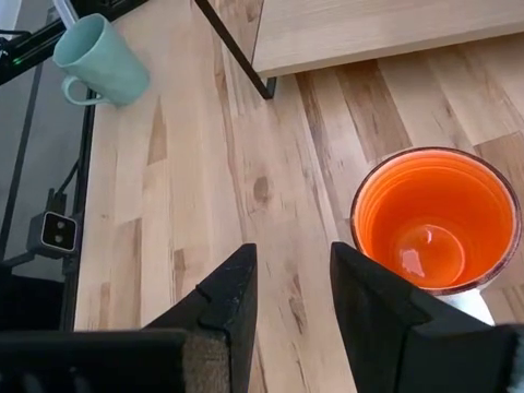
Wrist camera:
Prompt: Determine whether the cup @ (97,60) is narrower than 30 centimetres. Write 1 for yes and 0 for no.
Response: 1

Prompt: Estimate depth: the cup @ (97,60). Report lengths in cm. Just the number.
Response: 44.8

